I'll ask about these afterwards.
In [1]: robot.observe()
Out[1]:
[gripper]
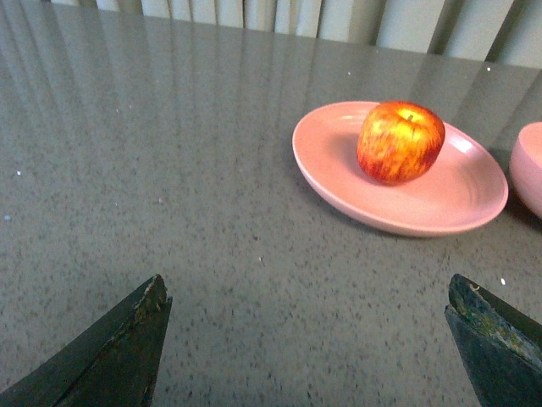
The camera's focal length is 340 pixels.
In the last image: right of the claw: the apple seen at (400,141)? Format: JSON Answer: {"value": true}
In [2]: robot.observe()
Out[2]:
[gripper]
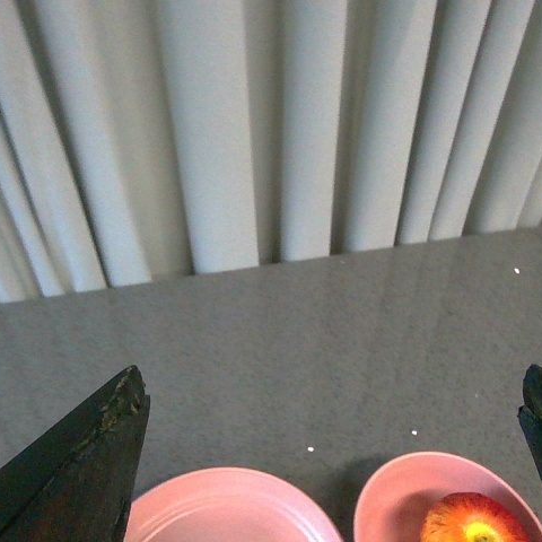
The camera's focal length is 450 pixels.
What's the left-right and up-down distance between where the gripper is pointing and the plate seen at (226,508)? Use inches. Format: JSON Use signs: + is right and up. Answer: {"right_in": -2.2, "up_in": -10.7}
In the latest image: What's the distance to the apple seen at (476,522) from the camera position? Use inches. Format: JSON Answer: {"value_in": 12.3}
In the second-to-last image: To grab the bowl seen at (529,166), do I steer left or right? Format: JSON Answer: {"value": "right"}
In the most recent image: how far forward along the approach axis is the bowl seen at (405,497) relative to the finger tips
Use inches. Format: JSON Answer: {"value_in": 5.6}
